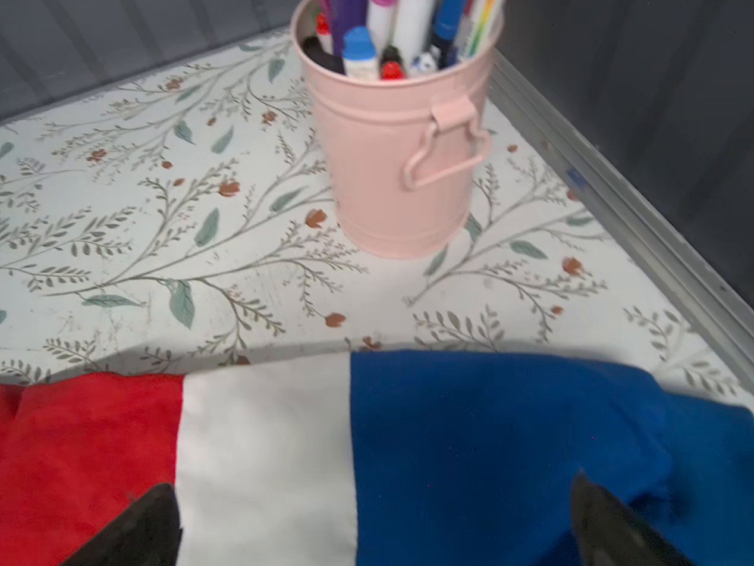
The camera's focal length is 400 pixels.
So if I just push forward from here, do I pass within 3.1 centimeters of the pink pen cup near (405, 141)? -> No
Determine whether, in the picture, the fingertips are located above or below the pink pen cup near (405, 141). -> Below
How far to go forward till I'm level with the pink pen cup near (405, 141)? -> About 4.9 inches
